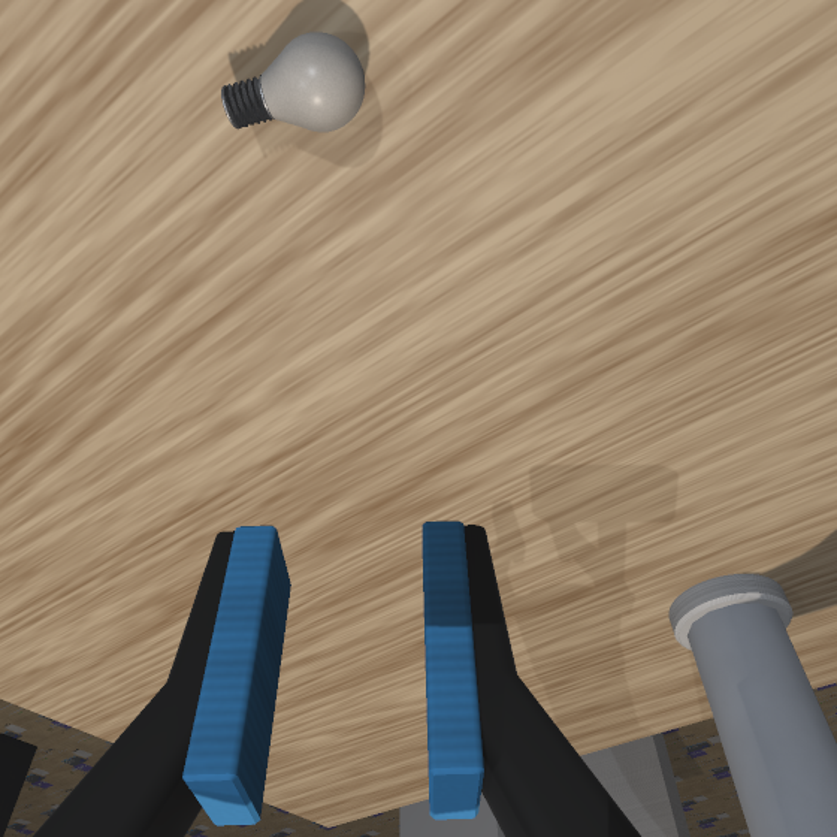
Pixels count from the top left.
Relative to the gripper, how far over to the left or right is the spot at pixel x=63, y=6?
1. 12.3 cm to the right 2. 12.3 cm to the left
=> 2
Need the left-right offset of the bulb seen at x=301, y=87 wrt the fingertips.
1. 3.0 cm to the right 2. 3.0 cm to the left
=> 2
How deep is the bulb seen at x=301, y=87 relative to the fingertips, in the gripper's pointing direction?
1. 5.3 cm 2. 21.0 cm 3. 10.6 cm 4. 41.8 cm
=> 2
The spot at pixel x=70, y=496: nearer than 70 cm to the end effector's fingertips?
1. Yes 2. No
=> 1
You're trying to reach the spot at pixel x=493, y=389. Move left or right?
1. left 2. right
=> 2
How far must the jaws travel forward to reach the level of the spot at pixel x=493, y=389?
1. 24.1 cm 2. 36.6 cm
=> 1
